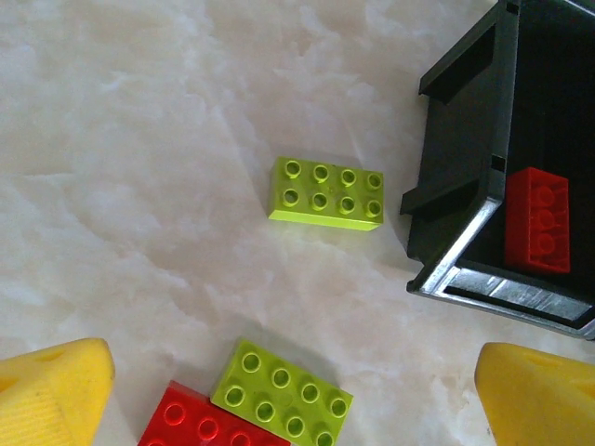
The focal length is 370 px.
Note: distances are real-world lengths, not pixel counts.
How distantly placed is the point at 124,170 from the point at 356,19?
19.2cm

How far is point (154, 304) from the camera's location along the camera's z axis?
0.19 meters

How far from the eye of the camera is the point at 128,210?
19.3cm

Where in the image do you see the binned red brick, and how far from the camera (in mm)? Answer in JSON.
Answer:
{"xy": [538, 220], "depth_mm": 229}

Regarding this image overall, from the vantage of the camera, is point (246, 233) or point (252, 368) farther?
point (246, 233)

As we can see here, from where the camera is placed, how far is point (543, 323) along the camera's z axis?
208mm

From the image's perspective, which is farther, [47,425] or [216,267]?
[216,267]

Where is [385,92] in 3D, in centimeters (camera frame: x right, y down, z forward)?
(6.5, -9.2, 25.2)

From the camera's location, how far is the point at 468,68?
0.22 m

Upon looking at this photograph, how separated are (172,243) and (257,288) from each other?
5.1cm

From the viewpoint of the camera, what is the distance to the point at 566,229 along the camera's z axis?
0.756 feet

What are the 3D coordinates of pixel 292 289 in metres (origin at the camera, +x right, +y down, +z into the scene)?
(0.001, 0.036, 0.206)

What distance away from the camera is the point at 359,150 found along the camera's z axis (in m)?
0.24

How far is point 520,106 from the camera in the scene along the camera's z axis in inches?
10.92

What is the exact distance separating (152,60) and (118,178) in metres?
0.08

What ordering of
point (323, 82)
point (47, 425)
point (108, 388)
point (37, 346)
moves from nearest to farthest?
point (47, 425) < point (108, 388) < point (37, 346) < point (323, 82)

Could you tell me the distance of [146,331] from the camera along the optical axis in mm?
183

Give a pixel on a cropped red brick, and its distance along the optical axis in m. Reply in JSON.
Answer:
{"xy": [200, 426], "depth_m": 0.160}

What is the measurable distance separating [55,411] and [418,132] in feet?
0.81
